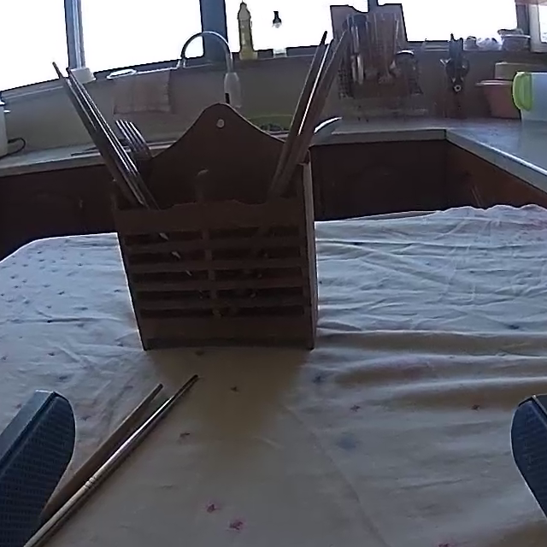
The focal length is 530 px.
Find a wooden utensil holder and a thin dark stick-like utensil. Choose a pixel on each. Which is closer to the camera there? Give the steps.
Wooden utensil holder: pixel (214, 271), depth: about 38.7 cm
Thin dark stick-like utensil: pixel (81, 495), depth: about 24.1 cm
Depths: 24.1 < 38.7
Answer: thin dark stick-like utensil
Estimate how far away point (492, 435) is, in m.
0.270
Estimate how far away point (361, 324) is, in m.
0.423
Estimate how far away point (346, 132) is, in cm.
146.1
